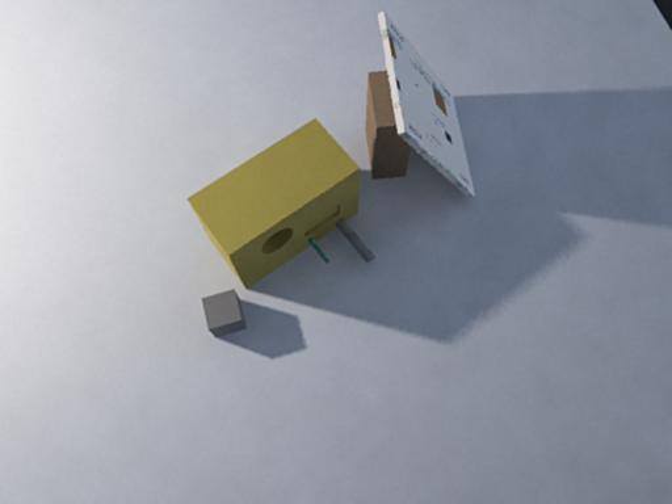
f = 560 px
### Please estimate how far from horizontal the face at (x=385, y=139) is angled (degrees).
90

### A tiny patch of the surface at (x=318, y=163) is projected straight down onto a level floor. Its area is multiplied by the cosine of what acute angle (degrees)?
0

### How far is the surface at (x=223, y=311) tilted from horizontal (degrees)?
0

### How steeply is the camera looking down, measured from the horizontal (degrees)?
67

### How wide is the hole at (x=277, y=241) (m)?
0.04

